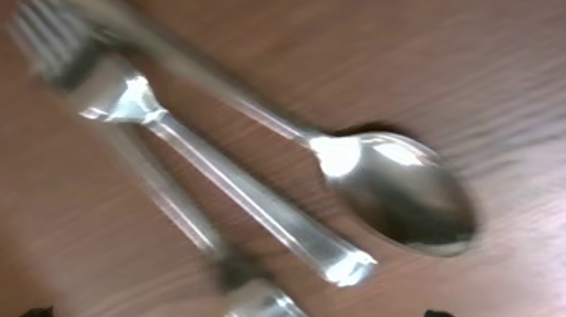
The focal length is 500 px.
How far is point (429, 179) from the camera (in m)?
0.21
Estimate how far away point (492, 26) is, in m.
0.18
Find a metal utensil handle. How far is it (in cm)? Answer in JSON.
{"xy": [340, 262], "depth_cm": 22.5}
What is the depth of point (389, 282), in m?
0.23
